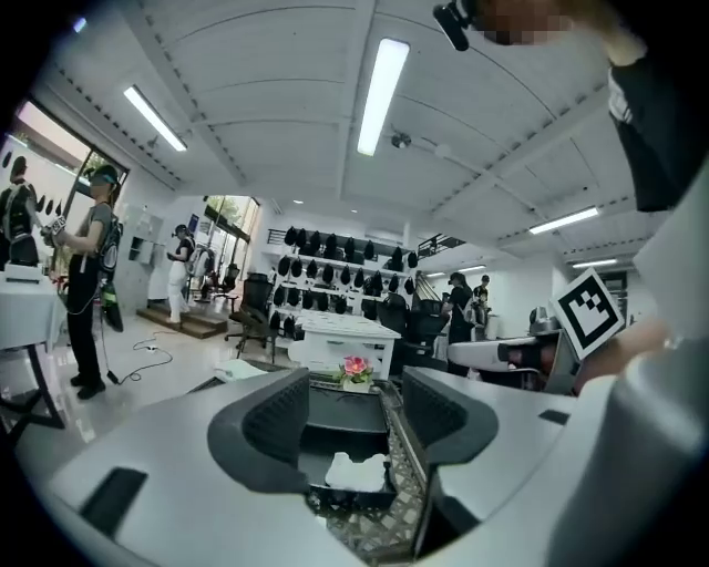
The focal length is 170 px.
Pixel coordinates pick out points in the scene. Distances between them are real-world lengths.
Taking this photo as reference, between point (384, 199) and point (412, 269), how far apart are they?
1525 mm

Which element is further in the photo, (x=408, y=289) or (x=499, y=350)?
(x=408, y=289)

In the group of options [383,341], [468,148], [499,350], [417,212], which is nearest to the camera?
[499,350]

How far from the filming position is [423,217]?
311.8 centimetres

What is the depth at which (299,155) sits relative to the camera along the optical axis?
2.07 m

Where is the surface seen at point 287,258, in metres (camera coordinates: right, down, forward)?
(-0.952, -0.367, 2.167)

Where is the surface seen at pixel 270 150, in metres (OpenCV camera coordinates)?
(-1.291, -2.029, 1.930)

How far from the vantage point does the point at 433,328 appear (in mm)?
1760

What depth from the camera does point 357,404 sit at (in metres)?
0.36

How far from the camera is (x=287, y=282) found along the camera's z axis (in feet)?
7.31

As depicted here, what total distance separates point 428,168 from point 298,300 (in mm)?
2636

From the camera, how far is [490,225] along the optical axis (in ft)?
9.58

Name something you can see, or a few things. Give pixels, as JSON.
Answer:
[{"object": "white ceiling", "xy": [276, 134]}]

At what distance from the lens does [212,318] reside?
244.7 centimetres

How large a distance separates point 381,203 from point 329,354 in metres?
2.91

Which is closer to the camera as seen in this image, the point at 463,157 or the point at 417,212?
the point at 463,157

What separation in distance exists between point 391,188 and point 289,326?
2775 mm

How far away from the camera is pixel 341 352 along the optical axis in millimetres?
1164
